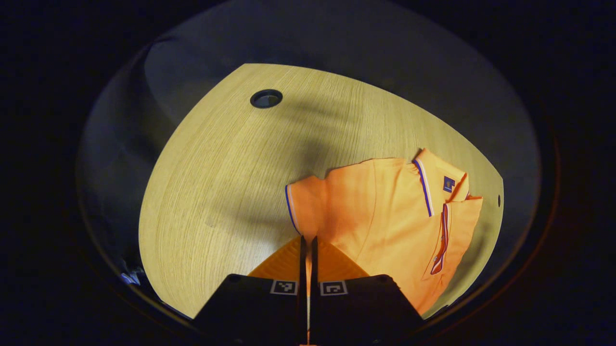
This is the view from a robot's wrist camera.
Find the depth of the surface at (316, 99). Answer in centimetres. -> 23.3 centimeters
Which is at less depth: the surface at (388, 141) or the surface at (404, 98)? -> The surface at (388, 141)
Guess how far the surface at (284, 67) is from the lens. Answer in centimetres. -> 26.3 centimeters
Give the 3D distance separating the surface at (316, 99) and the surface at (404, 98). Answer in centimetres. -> 21.0 centimeters
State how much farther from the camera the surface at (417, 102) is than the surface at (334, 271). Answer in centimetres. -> 16.0 centimeters
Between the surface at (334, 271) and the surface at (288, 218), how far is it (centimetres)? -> 10.1 centimeters
